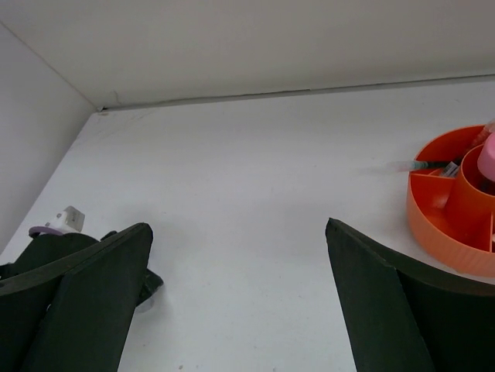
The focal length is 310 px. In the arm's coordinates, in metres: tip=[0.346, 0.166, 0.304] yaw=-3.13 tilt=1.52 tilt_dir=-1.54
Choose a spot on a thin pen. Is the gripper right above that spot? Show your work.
Thin pen: pixel (434, 164)
Where the gripper would land: (329, 336)
Offset right in the picture: about 0.153 m
Offset up in the picture: about 0.145 m
Picture right, in the arm's axes = (cos(yaw), sin(yaw)) = (cos(-3.13), sin(-3.13)) = (-1.000, -0.012)
Picture up, in the arm's axes = (-sin(yaw), cos(yaw)) = (0.012, -1.000)
Move = offset right * picture right + offset up * picture up = 0.153 * (-1.000, -0.012) + 0.145 * (0.012, -1.000) = (-0.151, -0.147) m
New position = tip + move = (0.346, 0.166) + (-0.151, -0.147) = (0.195, 0.019) m
Distance to move = sqrt((-0.151)^2 + (-0.147)^2) = 0.211 m
Lined up (within 0.02 m)? 0.211 >= 0.02, so no
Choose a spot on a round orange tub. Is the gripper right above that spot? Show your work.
Round orange tub: pixel (452, 209)
Where the gripper would land: (329, 336)
Offset right in the picture: about 0.155 m
Offset up in the picture: about 0.097 m
Picture right, in the arm's axes = (cos(yaw), sin(yaw)) = (cos(-3.13), sin(-3.13)) = (-1.000, -0.012)
Picture up, in the arm's axes = (-sin(yaw), cos(yaw)) = (0.012, -1.000)
Move = offset right * picture right + offset up * picture up = 0.155 * (-1.000, -0.012) + 0.097 * (0.012, -1.000) = (-0.154, -0.099) m
New position = tip + move = (0.346, 0.166) + (-0.154, -0.099) = (0.192, 0.067) m
Distance to move = sqrt((-0.154)^2 + (-0.099)^2) = 0.183 m
Lined up (within 0.02 m)? 0.183 >= 0.02, so no
